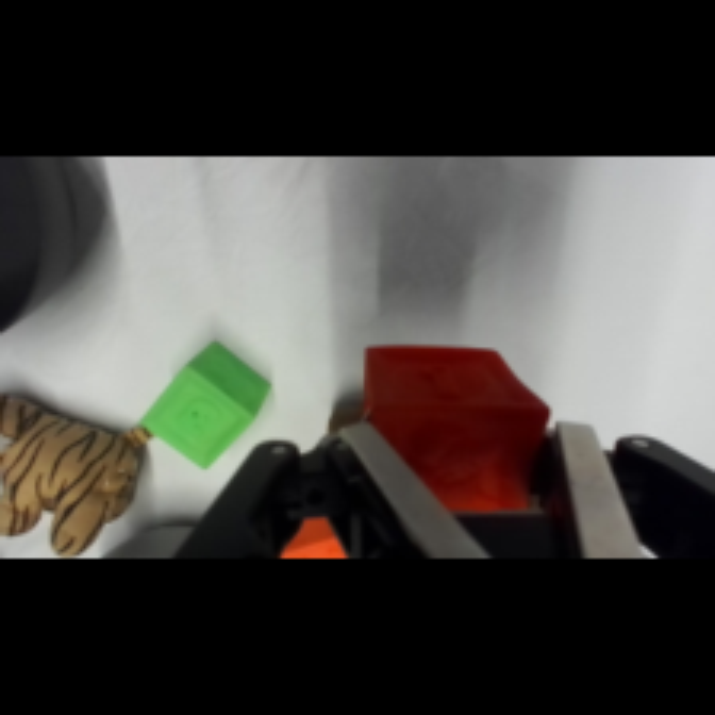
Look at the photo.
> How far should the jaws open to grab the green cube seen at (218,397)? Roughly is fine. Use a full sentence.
The green cube seen at (218,397) is approximately 7 cm in width.
